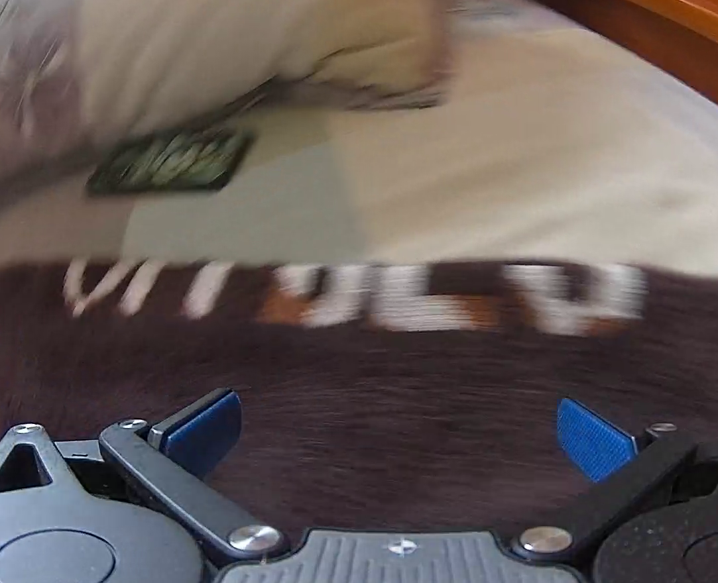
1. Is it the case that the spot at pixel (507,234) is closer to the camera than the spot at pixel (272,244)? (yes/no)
yes
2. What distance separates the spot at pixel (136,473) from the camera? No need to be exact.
approximately 71mm
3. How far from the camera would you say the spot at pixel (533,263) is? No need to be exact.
approximately 214mm
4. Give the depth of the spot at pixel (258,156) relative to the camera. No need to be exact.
approximately 375mm
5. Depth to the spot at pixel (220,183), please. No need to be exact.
approximately 361mm
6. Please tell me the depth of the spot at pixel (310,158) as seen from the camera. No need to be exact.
approximately 355mm
